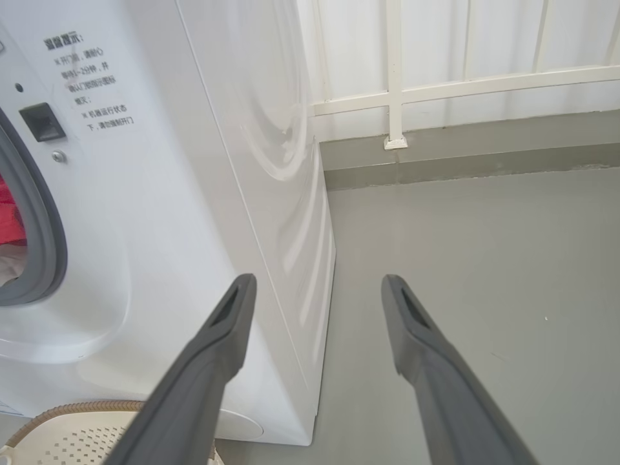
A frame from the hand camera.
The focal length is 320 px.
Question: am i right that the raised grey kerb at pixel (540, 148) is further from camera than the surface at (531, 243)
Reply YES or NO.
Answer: YES

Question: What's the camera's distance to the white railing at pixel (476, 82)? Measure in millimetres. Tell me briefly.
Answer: The camera is separated from the white railing at pixel (476, 82) by 1031mm.

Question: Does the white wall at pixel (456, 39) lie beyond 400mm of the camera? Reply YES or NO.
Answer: YES

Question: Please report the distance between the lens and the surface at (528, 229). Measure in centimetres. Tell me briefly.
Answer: Seen from the camera, the surface at (528, 229) lies at a depth of 77.0cm.

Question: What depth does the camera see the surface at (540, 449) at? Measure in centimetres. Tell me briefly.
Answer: The surface at (540, 449) sits 38.3cm from the camera.

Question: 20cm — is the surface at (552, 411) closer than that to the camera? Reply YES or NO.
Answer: NO

